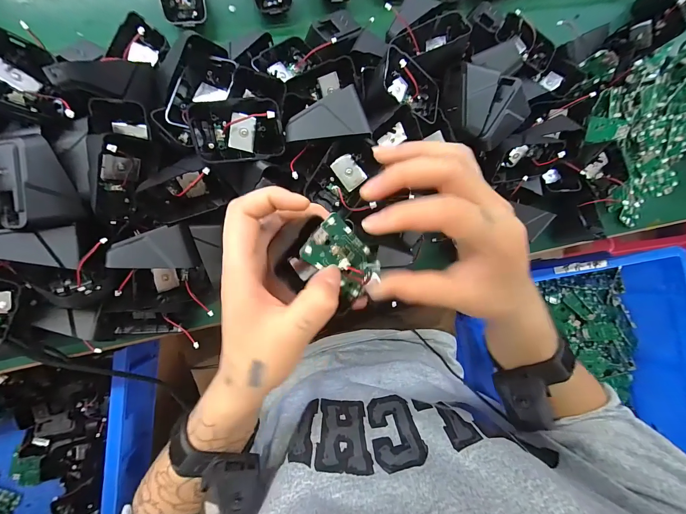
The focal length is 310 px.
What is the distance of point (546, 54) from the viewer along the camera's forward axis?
0.354m

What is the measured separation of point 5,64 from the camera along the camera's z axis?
0.234m

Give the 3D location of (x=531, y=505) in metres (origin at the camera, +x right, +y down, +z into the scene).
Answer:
(0.114, 0.150, 0.186)

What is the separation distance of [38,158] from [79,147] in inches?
1.12

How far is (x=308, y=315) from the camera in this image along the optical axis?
0.558 feet

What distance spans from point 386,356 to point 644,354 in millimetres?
601

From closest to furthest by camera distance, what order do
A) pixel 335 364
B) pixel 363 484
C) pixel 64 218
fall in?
pixel 363 484 < pixel 64 218 < pixel 335 364

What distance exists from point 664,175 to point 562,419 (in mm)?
357

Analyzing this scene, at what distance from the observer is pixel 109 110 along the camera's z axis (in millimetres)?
258

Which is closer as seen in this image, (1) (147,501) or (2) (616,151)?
(1) (147,501)

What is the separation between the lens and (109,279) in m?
0.265

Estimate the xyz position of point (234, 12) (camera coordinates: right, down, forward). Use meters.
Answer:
(-0.122, -0.275, 0.349)

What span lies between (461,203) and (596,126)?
0.356m

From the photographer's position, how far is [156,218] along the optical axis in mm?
275

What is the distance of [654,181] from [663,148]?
4.2cm

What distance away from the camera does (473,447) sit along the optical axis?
22.8 cm

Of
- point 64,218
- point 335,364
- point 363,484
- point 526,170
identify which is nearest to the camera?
point 363,484

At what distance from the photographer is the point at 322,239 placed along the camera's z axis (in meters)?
0.178

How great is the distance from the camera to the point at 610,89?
0.369m

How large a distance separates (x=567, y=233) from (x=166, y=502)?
1.622 feet

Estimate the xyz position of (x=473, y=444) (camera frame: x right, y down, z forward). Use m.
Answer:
(0.097, 0.139, 0.229)

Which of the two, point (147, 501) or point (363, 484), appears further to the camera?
point (147, 501)

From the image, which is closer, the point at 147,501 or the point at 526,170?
the point at 147,501
